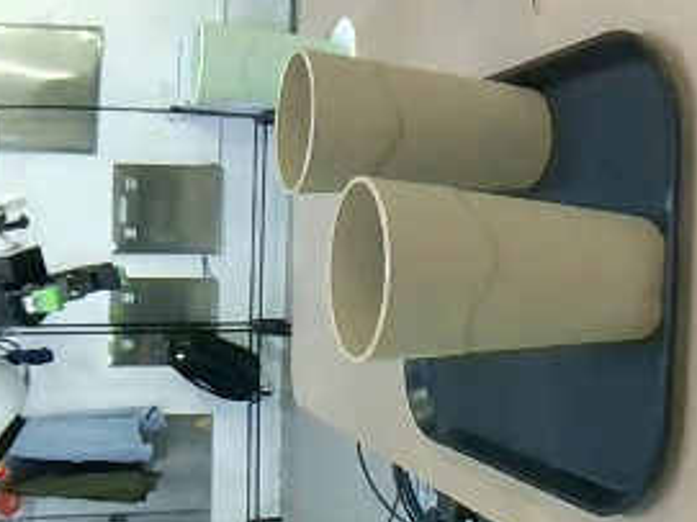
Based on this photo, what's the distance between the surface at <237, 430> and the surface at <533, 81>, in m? roughly 3.75 metres
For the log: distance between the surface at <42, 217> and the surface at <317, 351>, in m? roughly 3.26 metres
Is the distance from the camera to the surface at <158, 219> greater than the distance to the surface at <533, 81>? yes
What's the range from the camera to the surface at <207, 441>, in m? roughly 4.13 metres
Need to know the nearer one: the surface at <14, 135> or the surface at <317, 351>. the surface at <317, 351>
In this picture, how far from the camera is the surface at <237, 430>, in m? roughly 4.17 metres
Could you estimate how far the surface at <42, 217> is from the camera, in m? roughly 4.00 metres
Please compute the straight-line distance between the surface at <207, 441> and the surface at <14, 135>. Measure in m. roughly 1.63 metres
